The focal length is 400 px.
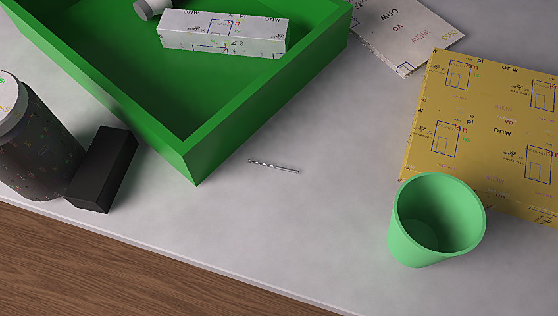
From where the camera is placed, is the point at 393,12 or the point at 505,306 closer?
the point at 505,306

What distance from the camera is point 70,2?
2.100ft

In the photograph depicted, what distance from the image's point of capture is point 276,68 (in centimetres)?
47.7

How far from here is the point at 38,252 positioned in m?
1.220

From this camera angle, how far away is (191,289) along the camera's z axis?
1.155m

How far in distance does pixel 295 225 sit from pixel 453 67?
0.293m

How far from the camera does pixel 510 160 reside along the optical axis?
17.94 inches

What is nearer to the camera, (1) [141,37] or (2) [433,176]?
(2) [433,176]

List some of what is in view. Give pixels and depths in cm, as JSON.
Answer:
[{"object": "box", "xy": [224, 33], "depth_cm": 55.6}, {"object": "cup", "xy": [434, 220], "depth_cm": 43.9}, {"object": "block", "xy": [102, 170], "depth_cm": 46.4}]

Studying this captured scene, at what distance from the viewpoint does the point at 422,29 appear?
0.592 meters

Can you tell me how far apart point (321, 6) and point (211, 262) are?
0.364 meters

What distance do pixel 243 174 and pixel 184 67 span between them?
0.194 m

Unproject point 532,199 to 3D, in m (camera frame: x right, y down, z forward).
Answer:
(0.273, 0.044, 0.433)

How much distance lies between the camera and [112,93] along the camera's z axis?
46.5 centimetres

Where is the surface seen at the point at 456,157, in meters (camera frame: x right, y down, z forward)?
(0.203, 0.000, 0.459)

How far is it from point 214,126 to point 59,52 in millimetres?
234

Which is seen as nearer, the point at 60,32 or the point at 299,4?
the point at 299,4

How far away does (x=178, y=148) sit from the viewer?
42.6cm
